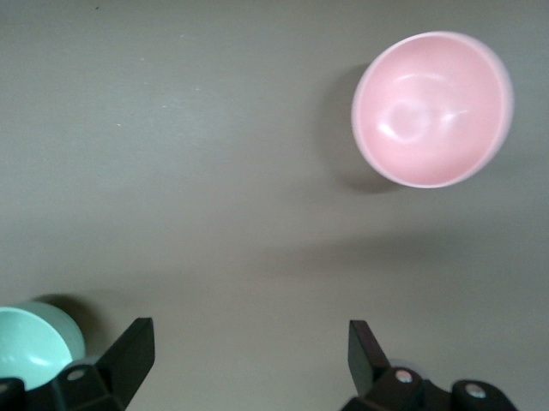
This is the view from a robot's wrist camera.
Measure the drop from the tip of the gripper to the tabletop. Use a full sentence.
To bring its tips level with the tabletop, the hand must descend 219 millimeters.

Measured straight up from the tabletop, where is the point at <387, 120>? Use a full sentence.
The point at <387, 120> is 16 millimeters above the tabletop.

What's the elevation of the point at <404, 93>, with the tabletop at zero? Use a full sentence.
The point at <404, 93> is 16 millimeters above the tabletop.

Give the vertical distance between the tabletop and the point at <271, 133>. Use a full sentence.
Relative to the tabletop, the height of the point at <271, 133> is 0 millimeters.

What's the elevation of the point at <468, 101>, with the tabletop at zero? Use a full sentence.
Measured up from the tabletop, the point at <468, 101> is at 25 millimeters.

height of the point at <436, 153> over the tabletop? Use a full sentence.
The point at <436, 153> is 18 millimeters above the tabletop.

